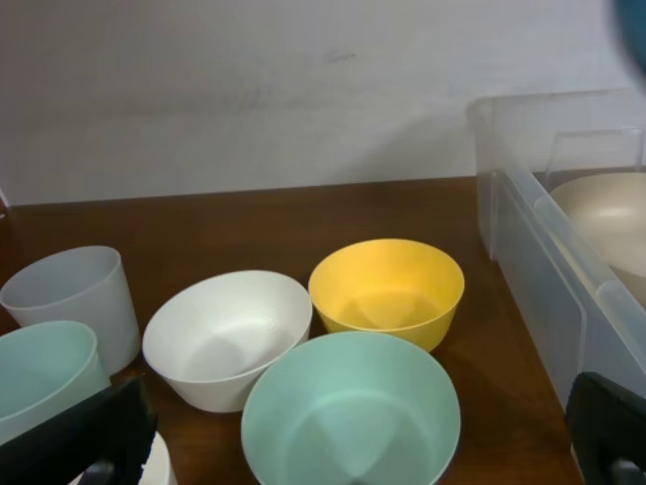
- Along the hand's own axes, what displacement gets it to the teal bowl at 350,423? Reply in plain English.
- Getting the fingertips onto the teal bowl at 350,423 requires moving 0.9 cm left, 15.5 cm down and 13.0 cm forward.
- How much reach is still needed along the approach axis to get level with the yellow bowl at 388,283? Reply in plain English.
- Projected onto the approach axis, the distance from the fingertips to the yellow bowl at 388,283 comes to 27.1 cm.
- How much does the wrist need to advance for the fingertips to be even with the white bowl at 233,322? Reply in plain English.
- Moving straight along its axis, the tool tip reaches the level of the white bowl at 233,322 after 22.8 cm.
- how far left-right is the yellow bowl at 388,283 relative to the hand
Reply in plain English.
- The TCP must translate sideways to align with the yellow bowl at 388,283, by 2.1 cm right.
- Compute the lateral displacement of the white bowl at 233,322 from the center of the fingertips. Reply in plain English.
- I need to move sideways to line up with the white bowl at 233,322, and the move is 11.0 cm left.
